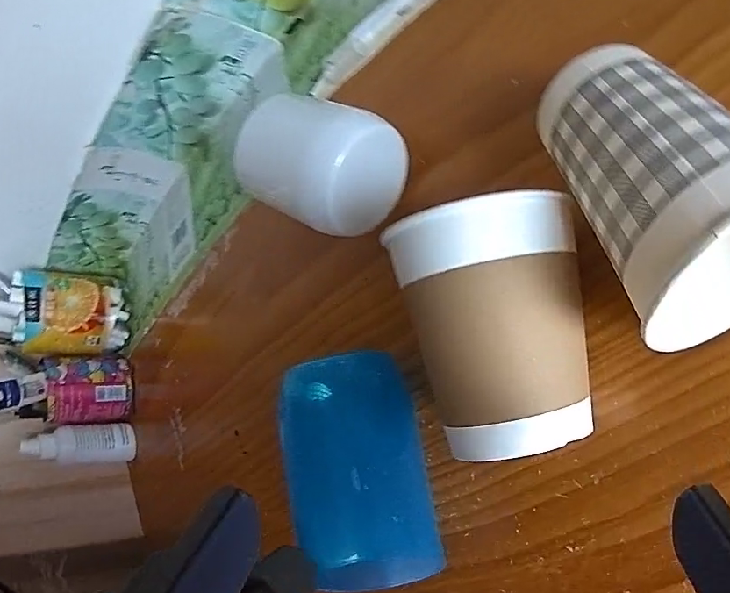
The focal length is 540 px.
In three-dimensional space, how far apart are the spot at column 670, row 239 and the spot at column 105, row 318? Report lengths in meters. Answer: Looks like 0.547 meters.
Give the pixel coordinates of a grey checked paper cup. Answer: column 686, row 210
Which object, the spot at column 317, row 22 or the brown-sleeved paper cup, has more distance to the camera? Answer: The spot at column 317, row 22.
Point to a white plastic cup, then give the depth in meters. Answer: column 323, row 163, 0.244 meters
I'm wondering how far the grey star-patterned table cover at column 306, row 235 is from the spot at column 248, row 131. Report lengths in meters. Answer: No grey star-patterned table cover in view, so I can't say.
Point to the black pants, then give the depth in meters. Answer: I don't see the black pants anywhere in the frame.
